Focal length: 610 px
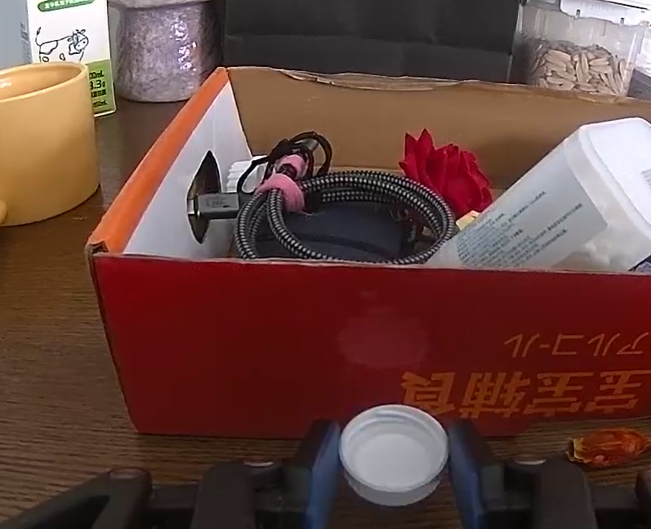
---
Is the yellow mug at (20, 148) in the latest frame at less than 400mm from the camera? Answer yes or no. yes
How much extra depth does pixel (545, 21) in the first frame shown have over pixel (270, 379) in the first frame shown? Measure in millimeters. 308
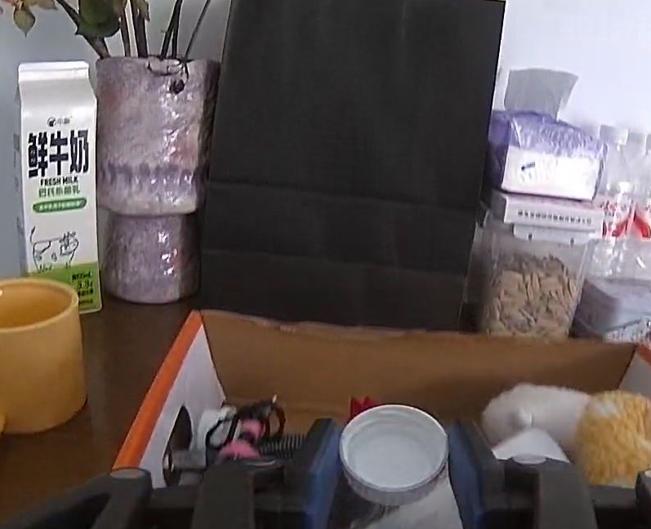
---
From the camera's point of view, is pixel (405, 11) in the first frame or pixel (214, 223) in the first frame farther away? pixel (405, 11) in the first frame
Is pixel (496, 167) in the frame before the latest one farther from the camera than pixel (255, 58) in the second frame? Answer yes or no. no
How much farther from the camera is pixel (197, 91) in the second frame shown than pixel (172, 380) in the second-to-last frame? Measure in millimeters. 365
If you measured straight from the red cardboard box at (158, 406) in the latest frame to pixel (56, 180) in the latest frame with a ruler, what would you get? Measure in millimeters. 302
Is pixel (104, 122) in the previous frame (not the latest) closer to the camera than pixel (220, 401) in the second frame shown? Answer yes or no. no
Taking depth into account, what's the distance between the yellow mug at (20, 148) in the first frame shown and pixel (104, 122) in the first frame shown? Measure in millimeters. 200
